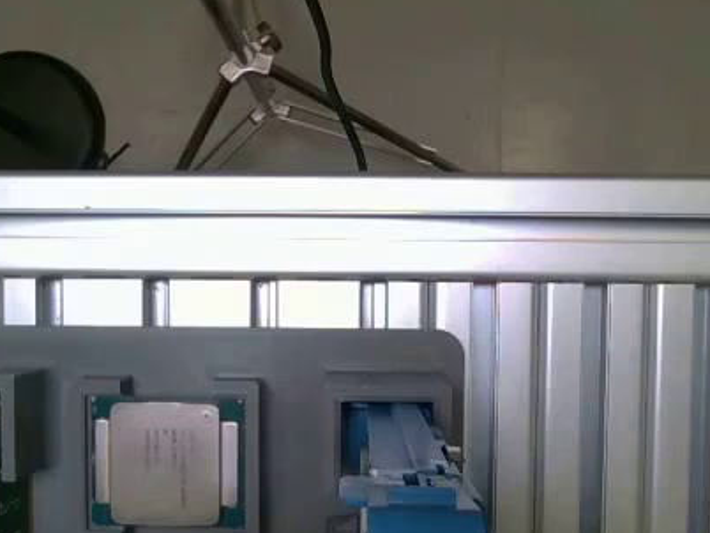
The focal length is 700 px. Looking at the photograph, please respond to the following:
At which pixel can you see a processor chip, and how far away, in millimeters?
[165, 463], 227 millimeters

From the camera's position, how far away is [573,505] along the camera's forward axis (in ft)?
0.809

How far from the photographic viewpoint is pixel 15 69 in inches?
40.39

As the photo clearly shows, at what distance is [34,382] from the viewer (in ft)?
0.759

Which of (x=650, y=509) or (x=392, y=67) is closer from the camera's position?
(x=650, y=509)

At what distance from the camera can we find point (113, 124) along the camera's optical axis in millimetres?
1071

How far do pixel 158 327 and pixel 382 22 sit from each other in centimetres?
94.4

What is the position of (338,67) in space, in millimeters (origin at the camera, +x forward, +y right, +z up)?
(1088, -26, 299)

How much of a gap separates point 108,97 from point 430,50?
492 mm

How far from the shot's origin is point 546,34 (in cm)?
110.0

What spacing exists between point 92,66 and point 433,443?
105.2cm

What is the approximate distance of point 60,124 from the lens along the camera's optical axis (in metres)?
1.020

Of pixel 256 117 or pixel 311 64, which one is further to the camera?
pixel 311 64

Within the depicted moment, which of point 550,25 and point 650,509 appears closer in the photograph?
point 650,509

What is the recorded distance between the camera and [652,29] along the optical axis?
3.623 ft

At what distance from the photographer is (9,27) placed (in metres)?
1.082

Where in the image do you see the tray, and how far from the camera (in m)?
(294, 364), 0.240 m

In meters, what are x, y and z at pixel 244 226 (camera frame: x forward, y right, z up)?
(0.252, -0.039, 0.014)

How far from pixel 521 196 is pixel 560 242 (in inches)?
0.86
